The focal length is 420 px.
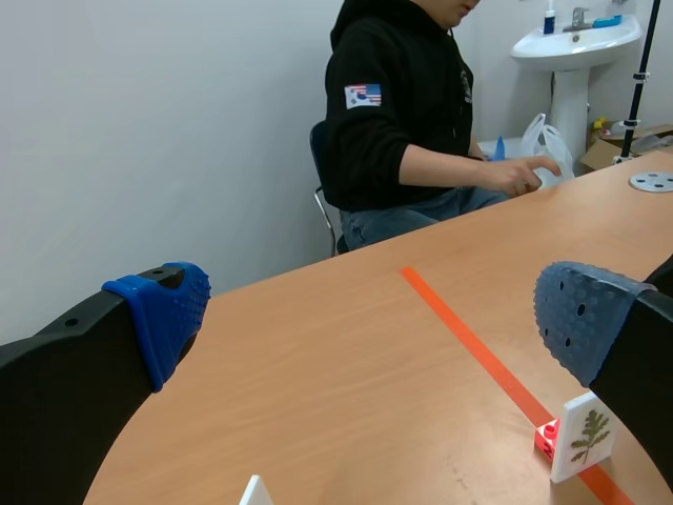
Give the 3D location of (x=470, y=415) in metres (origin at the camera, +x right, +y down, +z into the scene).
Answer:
(0.123, 0.146, 0.388)

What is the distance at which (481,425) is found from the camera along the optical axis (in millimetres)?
377

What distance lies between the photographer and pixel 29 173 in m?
0.746

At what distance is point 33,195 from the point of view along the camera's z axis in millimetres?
759

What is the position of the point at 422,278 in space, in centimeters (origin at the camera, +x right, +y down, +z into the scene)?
(11.5, 2.5, 57.9)

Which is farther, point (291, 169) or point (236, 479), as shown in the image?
point (291, 169)

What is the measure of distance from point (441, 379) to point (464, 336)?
6.9 cm

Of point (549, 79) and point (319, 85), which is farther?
point (549, 79)

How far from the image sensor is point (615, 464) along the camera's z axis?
327mm

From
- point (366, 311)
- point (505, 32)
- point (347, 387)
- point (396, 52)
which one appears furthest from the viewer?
point (505, 32)

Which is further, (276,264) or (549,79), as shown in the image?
(549,79)

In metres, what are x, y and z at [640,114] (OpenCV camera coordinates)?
(1.609, -0.784, 2.186)

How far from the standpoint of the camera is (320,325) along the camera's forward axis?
0.537 meters

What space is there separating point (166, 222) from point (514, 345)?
2.528 ft

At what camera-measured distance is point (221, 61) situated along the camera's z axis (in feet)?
2.899

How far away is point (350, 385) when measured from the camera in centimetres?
44.3

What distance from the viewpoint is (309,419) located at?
41.8 centimetres

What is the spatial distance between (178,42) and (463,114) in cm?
67.1

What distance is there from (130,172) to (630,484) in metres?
0.915

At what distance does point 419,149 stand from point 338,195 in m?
0.231

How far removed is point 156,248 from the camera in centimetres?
92.6

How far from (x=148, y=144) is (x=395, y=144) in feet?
1.685

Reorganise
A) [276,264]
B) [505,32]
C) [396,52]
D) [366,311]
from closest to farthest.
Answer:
[366,311] → [396,52] → [276,264] → [505,32]
